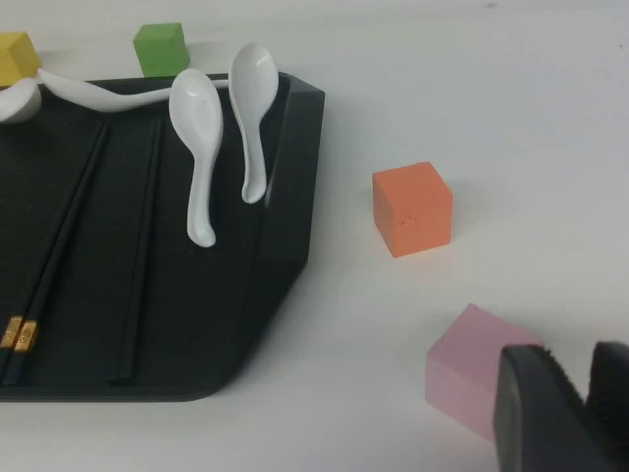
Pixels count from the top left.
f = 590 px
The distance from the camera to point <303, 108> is 40.3 cm.
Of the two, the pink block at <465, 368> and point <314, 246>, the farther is point <314, 246>.
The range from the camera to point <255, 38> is 53.9 cm.
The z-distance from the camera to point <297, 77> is 47.8 cm.
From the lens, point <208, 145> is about 36.9 cm away.
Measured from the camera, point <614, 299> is 28.0 cm away.
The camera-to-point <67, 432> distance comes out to 25.7 cm.
